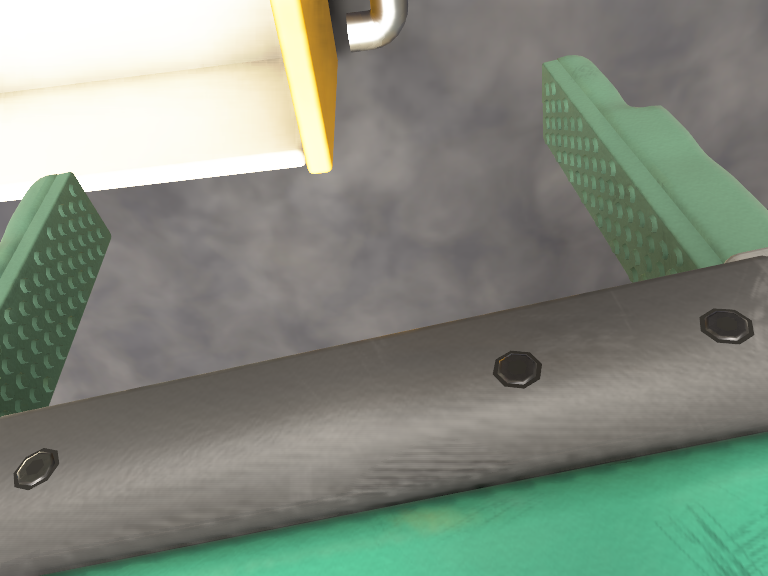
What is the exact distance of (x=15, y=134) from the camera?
222 mm

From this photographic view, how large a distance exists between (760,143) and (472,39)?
15.2 centimetres

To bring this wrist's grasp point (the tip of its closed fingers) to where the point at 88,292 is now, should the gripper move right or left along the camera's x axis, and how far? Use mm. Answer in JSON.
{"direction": "left", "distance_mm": 50}

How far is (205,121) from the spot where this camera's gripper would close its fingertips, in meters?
0.082

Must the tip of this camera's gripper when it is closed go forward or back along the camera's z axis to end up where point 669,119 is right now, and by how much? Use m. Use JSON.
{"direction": "back", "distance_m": 0.037}

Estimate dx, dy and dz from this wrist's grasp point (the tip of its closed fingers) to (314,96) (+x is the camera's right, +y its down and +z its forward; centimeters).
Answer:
(-0.3, -2.2, 2.8)

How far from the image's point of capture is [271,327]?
0.365m

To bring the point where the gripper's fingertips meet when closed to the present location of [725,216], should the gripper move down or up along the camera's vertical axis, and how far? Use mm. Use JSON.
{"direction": "down", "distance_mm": 22}

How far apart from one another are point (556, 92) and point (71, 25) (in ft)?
0.649

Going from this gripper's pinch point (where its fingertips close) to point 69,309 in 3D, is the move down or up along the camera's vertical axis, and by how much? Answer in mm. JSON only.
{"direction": "down", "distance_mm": 37}

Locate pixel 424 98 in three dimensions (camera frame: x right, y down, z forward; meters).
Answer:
(0.018, -0.084, 0.272)

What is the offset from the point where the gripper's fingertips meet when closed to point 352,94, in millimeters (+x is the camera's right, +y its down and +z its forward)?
(3, -53, 122)

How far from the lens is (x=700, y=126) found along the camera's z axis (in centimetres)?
28.6

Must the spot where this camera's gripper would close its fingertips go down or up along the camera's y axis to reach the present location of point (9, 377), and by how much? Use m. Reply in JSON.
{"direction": "down", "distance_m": 0.048}

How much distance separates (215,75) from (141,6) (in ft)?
0.117

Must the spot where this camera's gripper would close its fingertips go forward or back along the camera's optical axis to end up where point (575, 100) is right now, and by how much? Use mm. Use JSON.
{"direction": "back", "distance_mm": 25}

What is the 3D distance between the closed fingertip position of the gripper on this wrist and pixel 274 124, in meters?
0.064

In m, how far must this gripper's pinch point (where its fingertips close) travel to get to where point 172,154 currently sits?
0.071

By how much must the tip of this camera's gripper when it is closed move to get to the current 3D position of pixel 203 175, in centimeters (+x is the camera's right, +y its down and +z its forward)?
(-4.0, -0.3, 4.6)

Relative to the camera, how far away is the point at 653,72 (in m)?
0.268
